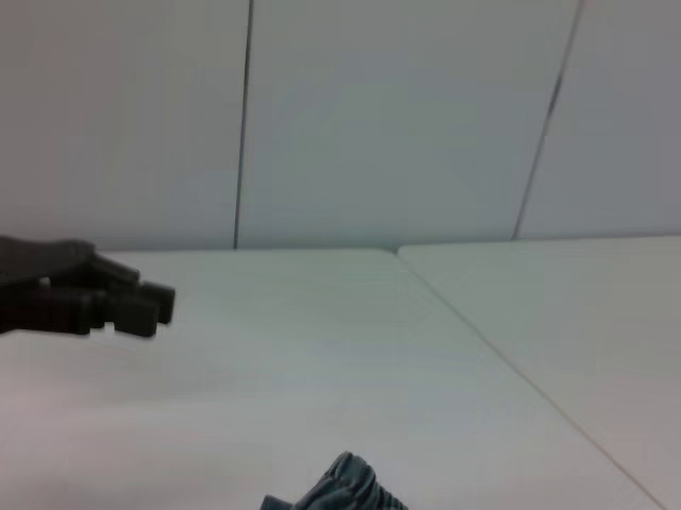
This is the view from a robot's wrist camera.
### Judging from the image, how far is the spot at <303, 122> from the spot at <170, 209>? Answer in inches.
~6.2 in

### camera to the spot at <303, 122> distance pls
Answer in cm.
~64.4 cm

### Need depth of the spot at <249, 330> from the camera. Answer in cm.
~54.8 cm

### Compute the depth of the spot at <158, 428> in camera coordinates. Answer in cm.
~42.1 cm

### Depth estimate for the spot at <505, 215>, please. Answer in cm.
~79.3 cm

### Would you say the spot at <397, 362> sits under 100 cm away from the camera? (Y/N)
Y

